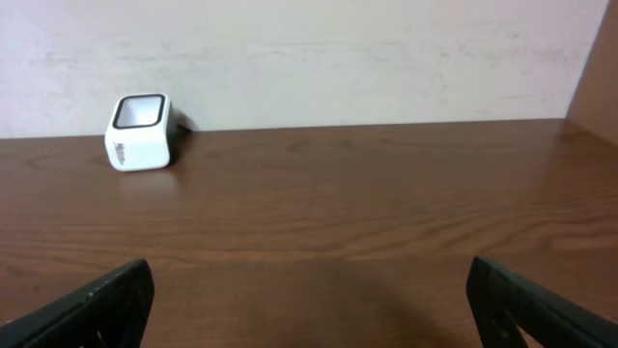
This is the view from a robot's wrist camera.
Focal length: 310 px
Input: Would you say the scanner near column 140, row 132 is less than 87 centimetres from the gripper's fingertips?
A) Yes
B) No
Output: A
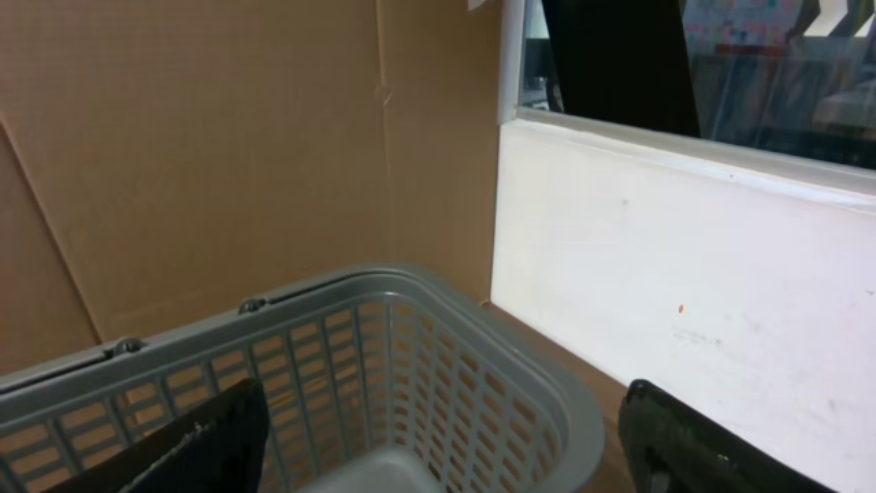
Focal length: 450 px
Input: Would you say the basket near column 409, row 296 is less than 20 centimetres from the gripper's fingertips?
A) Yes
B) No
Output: B
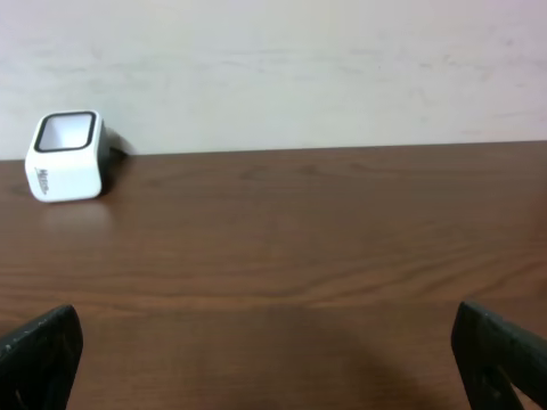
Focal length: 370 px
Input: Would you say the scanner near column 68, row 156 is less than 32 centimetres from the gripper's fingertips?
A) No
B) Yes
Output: A
